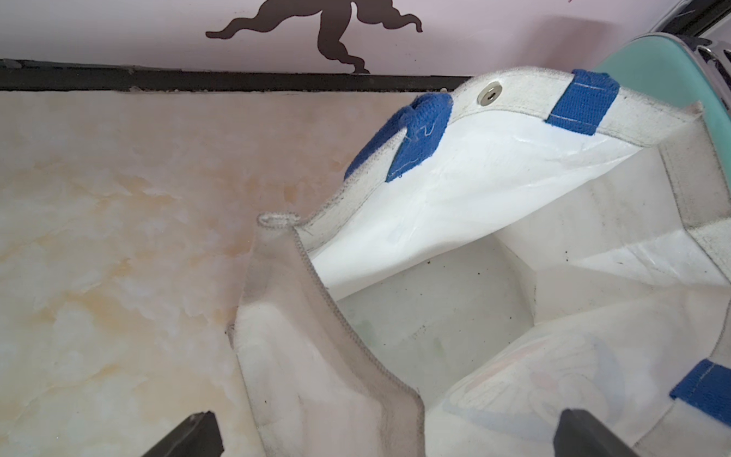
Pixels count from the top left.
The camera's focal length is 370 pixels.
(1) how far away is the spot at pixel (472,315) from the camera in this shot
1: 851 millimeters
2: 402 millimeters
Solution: 2
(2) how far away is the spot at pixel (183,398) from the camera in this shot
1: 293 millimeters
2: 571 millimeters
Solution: 1
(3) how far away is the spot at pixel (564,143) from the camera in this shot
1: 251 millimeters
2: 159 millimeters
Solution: 1
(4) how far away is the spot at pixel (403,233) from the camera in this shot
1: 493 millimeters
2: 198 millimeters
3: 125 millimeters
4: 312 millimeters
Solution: 4
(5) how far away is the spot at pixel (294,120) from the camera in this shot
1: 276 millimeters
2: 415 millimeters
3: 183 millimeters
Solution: 2
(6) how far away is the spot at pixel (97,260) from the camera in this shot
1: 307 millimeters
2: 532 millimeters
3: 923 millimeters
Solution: 1
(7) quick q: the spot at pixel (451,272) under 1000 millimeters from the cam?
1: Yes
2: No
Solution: 1
